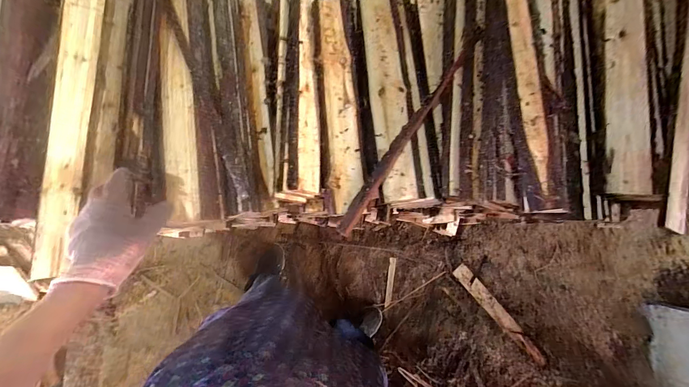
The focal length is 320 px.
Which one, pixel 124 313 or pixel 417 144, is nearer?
pixel 417 144

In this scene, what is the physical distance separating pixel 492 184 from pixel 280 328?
45.8cm

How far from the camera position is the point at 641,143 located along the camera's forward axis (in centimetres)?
52.2

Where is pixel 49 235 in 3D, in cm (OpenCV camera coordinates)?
(-49.2, 6.9, 53.4)

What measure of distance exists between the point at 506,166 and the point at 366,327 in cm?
91.2

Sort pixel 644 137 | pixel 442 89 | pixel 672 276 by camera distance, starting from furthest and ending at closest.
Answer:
1. pixel 672 276
2. pixel 442 89
3. pixel 644 137

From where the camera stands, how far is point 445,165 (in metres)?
0.636

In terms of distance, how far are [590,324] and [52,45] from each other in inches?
70.09

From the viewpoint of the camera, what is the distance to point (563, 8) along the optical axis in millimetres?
583

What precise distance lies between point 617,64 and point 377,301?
41.01 inches

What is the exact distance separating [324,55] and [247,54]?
0.527 feet

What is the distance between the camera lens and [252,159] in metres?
0.633

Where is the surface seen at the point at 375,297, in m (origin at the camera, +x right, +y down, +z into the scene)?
(0.126, 0.420, 1.289)

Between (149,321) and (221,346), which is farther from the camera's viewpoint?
(149,321)

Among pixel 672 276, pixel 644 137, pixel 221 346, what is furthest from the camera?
pixel 672 276

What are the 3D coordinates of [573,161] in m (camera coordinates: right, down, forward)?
(0.413, -0.058, 0.579)

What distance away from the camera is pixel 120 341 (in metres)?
1.270

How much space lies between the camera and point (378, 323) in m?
1.267

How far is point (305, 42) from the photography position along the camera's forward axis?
686 mm

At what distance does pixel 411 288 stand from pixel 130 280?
1.139 meters

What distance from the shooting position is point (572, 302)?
126.8 cm

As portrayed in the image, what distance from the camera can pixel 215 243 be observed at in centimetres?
132.6

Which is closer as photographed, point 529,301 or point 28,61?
point 28,61
